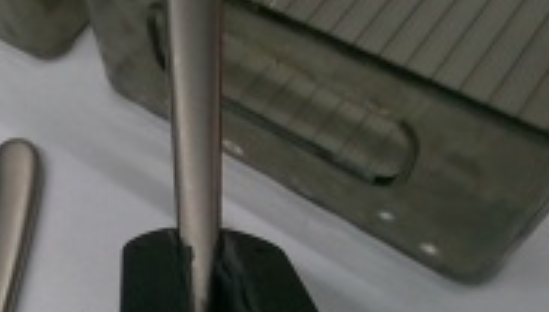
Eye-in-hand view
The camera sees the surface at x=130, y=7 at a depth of twenty centimetres.
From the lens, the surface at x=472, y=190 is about seventeen centimetres away.
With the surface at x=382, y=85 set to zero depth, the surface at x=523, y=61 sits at ten centimetres.
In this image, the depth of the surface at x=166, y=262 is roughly nine centimetres.
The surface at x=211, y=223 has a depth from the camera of nine centimetres.
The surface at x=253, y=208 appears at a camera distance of twenty-two centimetres.
